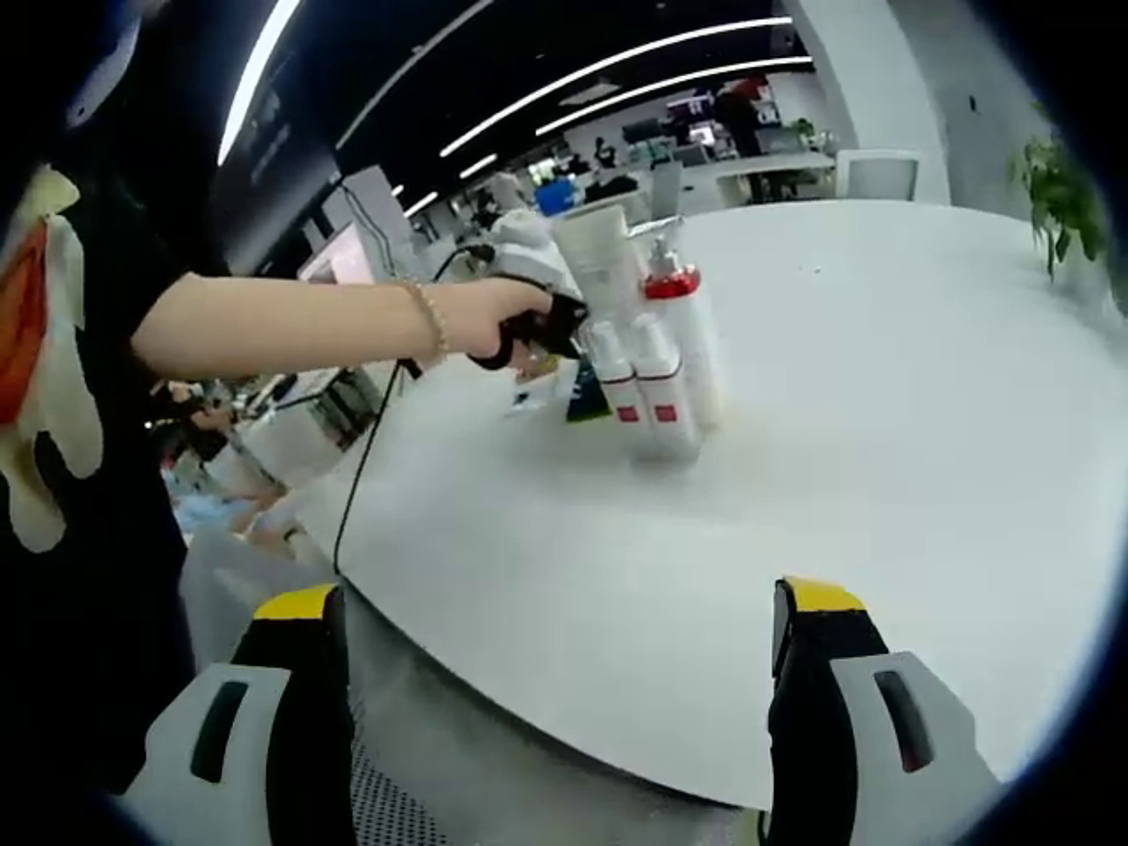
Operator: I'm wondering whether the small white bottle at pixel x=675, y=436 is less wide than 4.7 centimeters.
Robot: yes
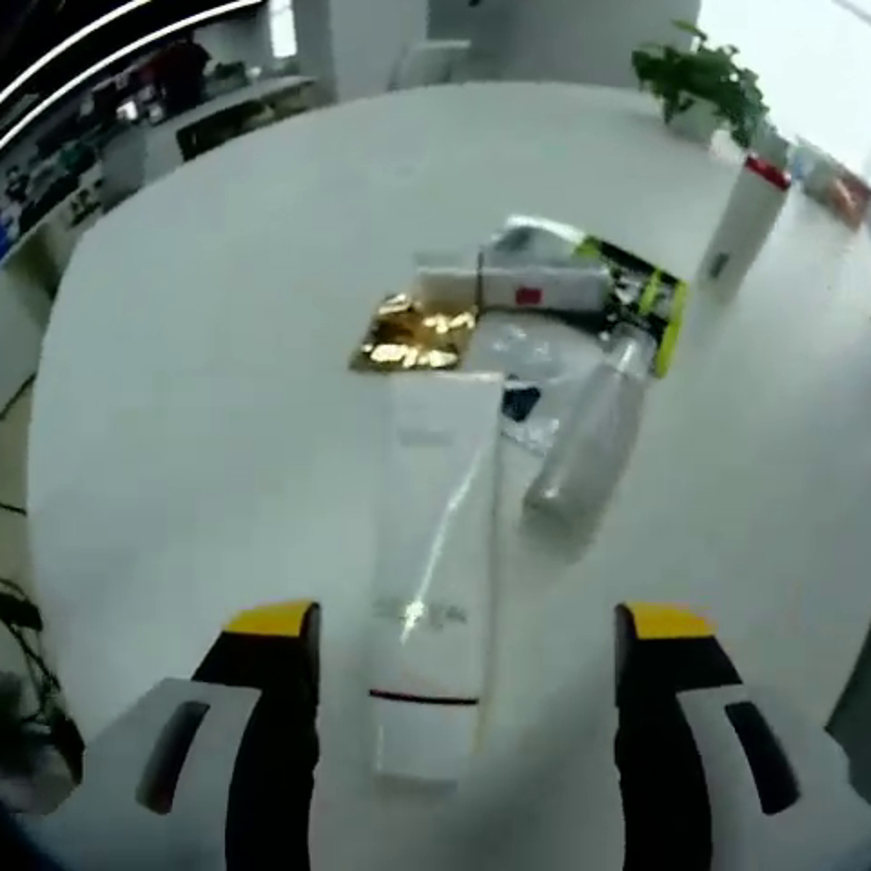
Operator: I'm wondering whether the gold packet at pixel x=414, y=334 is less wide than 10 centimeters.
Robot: yes
